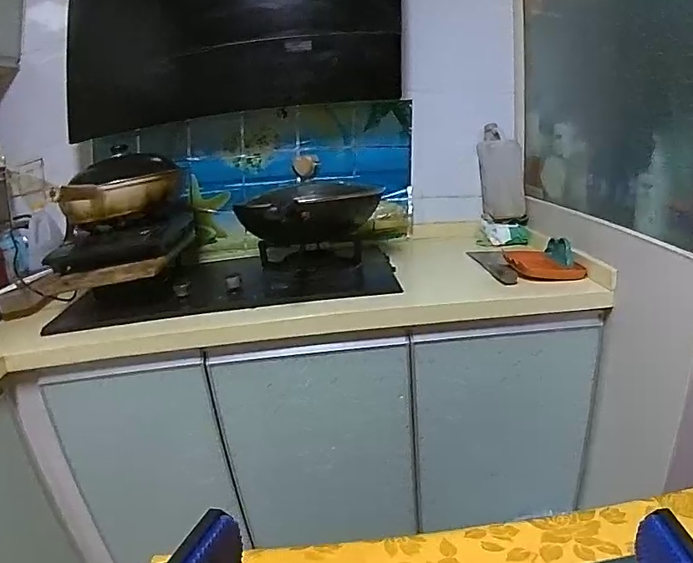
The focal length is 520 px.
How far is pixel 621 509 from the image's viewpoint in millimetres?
468

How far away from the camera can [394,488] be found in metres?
0.982

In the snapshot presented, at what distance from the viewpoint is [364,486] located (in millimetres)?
977

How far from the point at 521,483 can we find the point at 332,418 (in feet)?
1.472

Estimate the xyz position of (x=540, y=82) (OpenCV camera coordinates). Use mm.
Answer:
(469, -533, 1195)

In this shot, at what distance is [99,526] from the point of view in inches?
38.50

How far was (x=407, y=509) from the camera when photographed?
99.9cm

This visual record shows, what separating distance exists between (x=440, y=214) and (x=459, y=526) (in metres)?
0.830

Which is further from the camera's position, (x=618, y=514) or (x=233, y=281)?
(x=233, y=281)

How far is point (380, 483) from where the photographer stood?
3.202 feet

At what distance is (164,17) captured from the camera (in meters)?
1.109

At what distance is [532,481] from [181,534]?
2.583 ft

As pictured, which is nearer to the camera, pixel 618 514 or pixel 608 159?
pixel 618 514

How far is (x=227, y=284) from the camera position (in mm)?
994

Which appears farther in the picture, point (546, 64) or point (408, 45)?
point (408, 45)

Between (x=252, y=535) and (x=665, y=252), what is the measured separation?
0.974 meters

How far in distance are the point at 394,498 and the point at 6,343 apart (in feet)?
2.933

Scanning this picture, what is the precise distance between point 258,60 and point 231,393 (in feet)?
2.547

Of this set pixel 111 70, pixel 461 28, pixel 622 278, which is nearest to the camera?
pixel 622 278

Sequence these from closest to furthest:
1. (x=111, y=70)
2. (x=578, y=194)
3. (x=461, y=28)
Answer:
(x=578, y=194) → (x=111, y=70) → (x=461, y=28)

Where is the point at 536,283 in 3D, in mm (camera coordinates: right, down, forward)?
(362, -3, 946)

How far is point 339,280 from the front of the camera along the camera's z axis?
104.1 cm

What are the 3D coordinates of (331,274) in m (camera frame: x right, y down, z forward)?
(-0.032, -0.015, 1.084)
